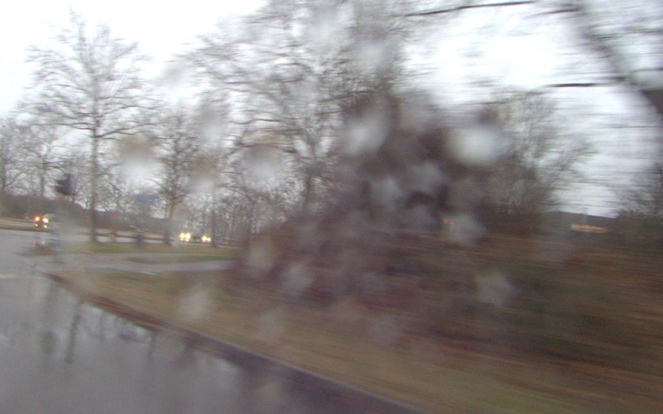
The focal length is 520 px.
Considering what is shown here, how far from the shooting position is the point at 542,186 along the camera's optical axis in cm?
1218

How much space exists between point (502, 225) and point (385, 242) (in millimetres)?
3716

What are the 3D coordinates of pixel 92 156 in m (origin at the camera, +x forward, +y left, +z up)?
(30.93, 14.72, 3.06)

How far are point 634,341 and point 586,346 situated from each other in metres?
0.63

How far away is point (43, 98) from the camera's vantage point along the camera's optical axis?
29051 millimetres

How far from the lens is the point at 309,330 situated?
27.9 ft

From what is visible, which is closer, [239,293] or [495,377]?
[495,377]

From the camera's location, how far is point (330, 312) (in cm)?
931

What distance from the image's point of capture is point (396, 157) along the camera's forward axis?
45.5 ft

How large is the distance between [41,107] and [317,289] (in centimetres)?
2467

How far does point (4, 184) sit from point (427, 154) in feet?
231

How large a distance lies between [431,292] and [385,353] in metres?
2.01

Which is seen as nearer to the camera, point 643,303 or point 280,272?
point 643,303

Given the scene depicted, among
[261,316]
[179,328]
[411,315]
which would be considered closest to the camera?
[179,328]

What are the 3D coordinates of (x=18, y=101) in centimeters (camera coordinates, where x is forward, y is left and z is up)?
(3022, 1904, 626)

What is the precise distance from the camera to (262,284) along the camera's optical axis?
11202mm

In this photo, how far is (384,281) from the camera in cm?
1032

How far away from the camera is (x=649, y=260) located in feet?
31.0

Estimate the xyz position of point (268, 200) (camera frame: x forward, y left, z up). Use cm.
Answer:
(7264, 890, 84)

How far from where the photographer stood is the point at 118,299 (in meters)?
9.68

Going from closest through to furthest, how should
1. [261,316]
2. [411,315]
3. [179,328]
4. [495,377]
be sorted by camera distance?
[495,377], [179,328], [411,315], [261,316]

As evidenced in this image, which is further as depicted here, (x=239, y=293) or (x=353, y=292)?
(x=239, y=293)

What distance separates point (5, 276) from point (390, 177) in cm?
1000
